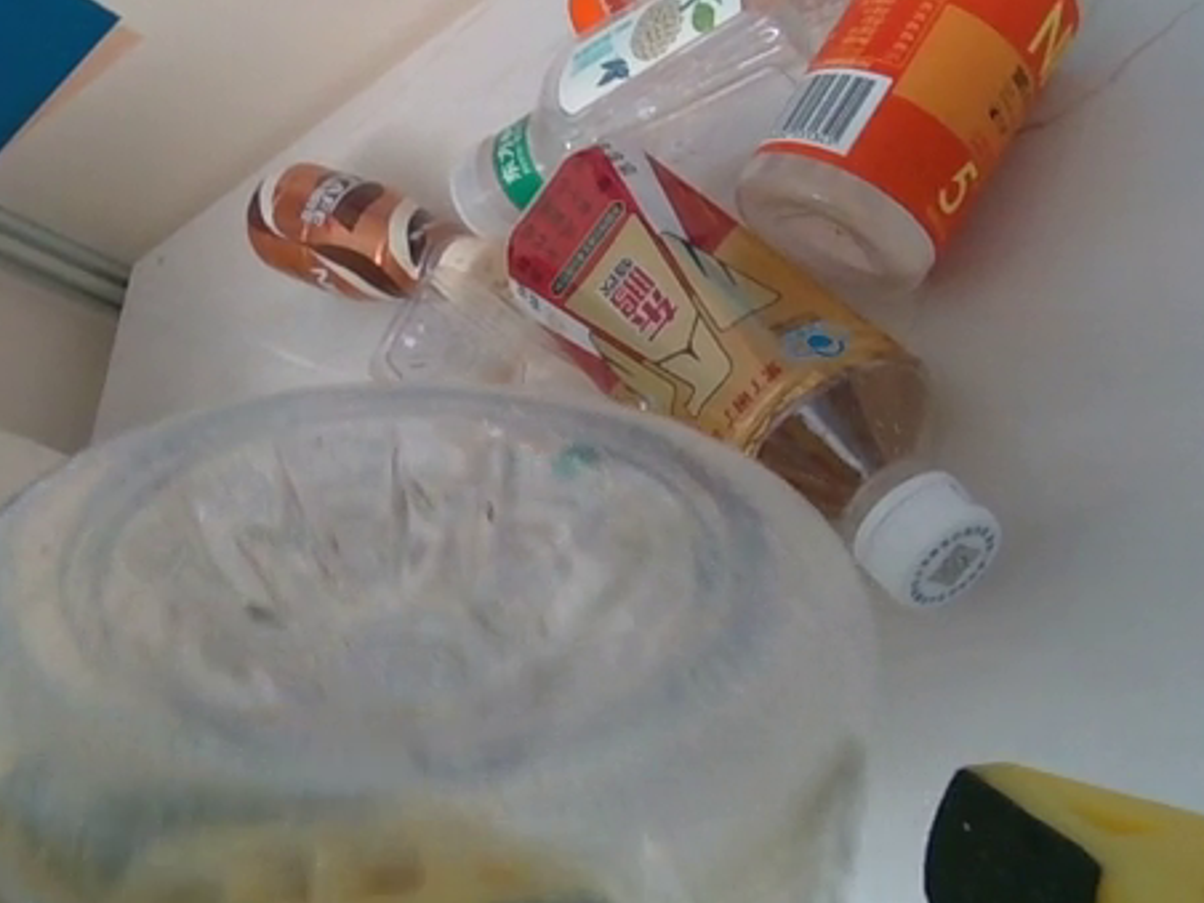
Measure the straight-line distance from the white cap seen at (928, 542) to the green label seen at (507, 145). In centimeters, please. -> 24.1 cm
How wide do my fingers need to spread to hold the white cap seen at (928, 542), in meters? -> 0.029 m
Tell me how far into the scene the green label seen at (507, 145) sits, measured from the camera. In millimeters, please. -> 413 mm
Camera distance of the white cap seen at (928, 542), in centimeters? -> 24.0 cm
